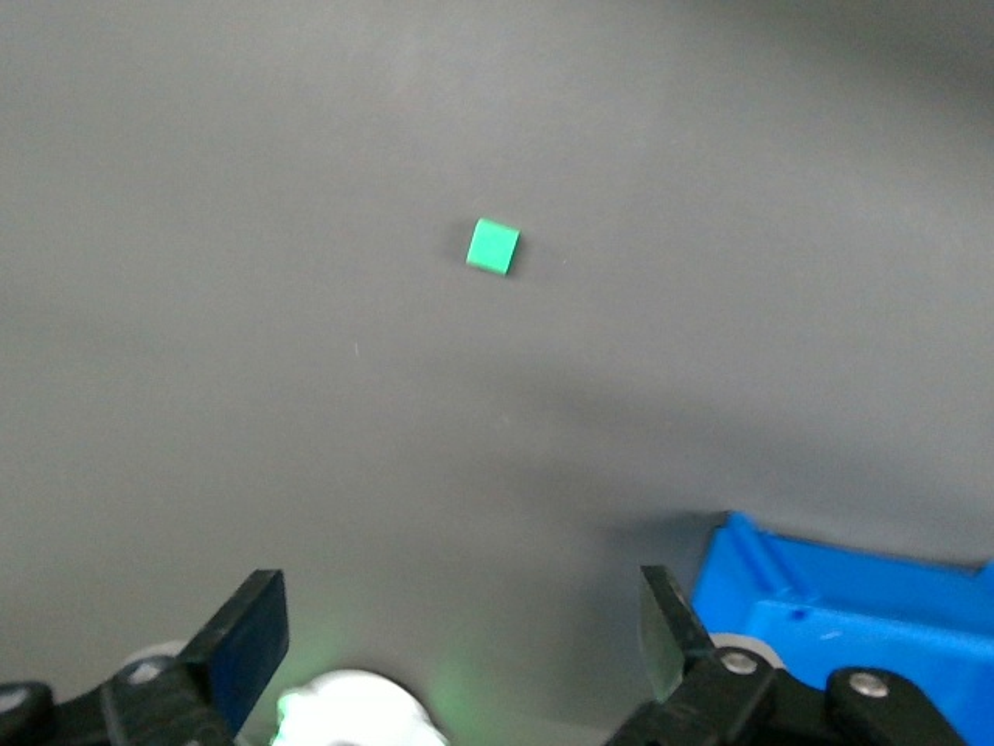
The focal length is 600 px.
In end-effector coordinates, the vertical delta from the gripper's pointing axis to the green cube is 15.1 cm up.
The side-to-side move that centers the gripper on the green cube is 0.3 cm to the right.
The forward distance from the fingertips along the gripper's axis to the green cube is 37.9 cm.
